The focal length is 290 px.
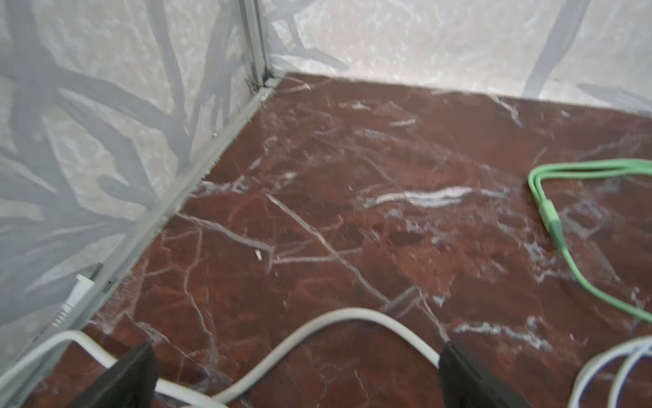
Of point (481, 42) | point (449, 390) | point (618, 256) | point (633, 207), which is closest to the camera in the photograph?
point (449, 390)

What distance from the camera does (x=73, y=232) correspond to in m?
0.25

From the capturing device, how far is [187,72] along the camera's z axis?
345 millimetres

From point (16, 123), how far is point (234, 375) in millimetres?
241

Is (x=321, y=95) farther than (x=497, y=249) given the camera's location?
Yes

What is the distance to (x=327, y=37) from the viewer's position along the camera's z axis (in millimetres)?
422

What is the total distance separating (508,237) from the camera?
246 mm

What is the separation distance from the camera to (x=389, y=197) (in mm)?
273

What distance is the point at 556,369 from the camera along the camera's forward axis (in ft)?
0.62

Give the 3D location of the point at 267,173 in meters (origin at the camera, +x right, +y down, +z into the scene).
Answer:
(-0.062, -0.030, 0.296)

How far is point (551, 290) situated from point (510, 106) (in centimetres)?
22.8

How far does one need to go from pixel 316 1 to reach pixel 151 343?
0.42 meters

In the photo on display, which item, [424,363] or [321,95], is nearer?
[424,363]

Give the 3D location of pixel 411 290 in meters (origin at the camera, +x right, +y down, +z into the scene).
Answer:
(0.061, 0.058, 0.217)

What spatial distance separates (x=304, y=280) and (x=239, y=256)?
0.06 meters

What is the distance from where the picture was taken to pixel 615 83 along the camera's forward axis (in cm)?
37.0

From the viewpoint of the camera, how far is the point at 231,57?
1.369ft

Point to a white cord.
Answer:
(288, 344)
